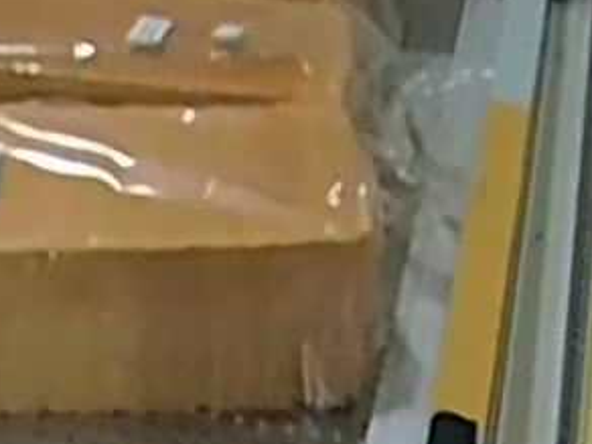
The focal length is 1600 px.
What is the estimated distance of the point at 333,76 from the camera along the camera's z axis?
0.92m

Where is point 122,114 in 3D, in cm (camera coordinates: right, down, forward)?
(-9.6, -6.0, 89.1)

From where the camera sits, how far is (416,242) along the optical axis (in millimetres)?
968

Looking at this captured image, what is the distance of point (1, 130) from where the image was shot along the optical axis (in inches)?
33.92

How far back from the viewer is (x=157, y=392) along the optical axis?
87.9 centimetres

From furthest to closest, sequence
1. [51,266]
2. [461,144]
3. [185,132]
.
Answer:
[461,144]
[185,132]
[51,266]

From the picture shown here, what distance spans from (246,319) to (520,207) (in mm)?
199

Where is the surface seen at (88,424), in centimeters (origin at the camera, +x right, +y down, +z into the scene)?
(-11.2, 11.0, 87.0)

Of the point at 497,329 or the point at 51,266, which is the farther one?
the point at 497,329

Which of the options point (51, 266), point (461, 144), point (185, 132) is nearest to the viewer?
point (51, 266)

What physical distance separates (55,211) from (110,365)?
0.10 m

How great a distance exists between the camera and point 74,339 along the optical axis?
843 millimetres

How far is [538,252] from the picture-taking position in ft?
3.12

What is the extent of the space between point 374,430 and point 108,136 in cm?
21.4

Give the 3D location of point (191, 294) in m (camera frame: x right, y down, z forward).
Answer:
(-0.054, 0.038, 0.831)

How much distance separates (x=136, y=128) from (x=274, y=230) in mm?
115

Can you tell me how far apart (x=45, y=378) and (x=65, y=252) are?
96 millimetres

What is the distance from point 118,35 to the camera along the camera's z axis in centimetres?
93.8

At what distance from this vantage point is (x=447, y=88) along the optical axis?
3.299 ft

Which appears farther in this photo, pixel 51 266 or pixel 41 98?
pixel 41 98

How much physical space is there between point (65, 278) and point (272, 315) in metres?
0.11

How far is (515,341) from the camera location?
2.873ft

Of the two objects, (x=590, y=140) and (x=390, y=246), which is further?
(x=590, y=140)
